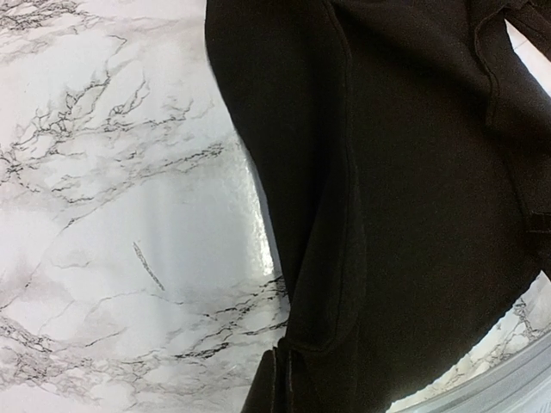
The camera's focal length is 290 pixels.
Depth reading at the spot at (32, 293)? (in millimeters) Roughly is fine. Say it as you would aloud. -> one hundred twenty-three millimetres
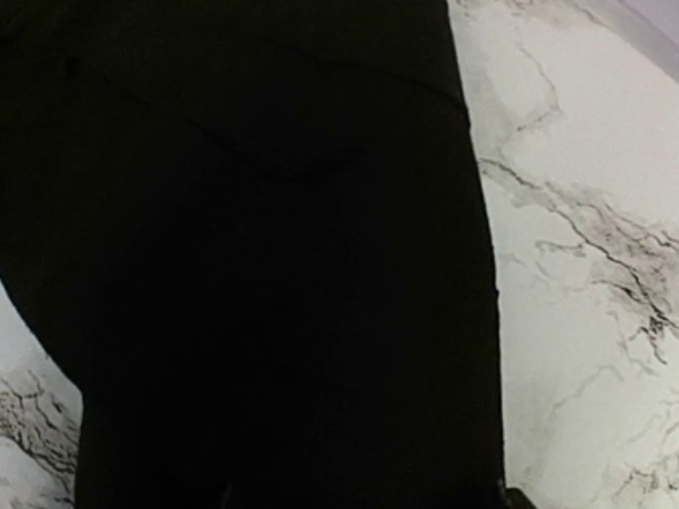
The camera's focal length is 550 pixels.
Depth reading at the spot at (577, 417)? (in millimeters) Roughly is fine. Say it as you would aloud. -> one hundred thirty millimetres
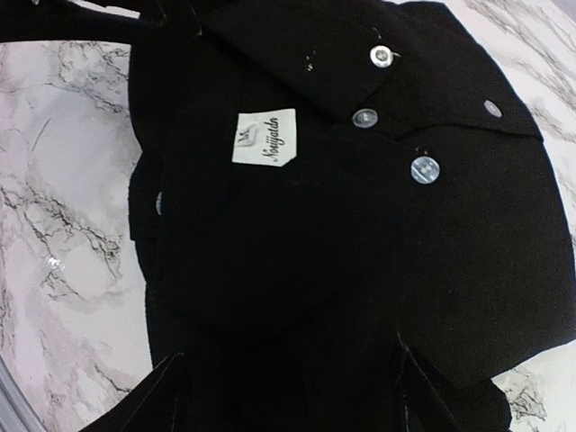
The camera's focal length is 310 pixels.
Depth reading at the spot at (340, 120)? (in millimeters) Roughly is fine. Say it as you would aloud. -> one hundred thirty-one millimetres
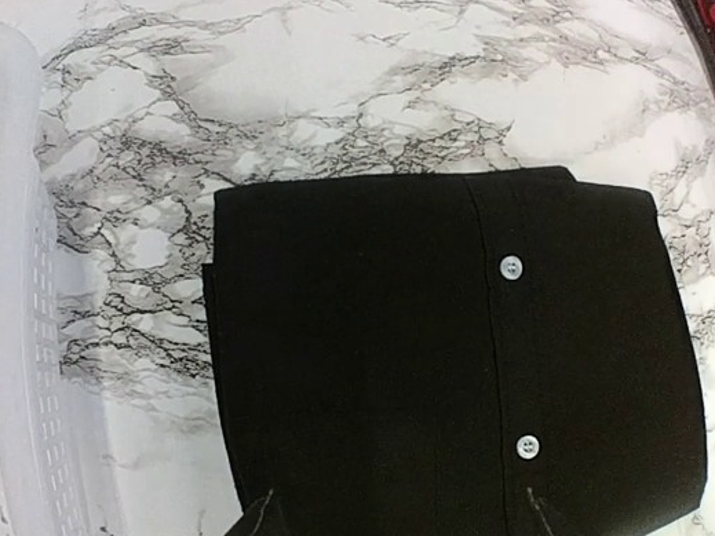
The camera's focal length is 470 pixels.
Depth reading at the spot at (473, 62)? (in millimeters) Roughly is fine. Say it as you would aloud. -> two hundred eighty-two millimetres
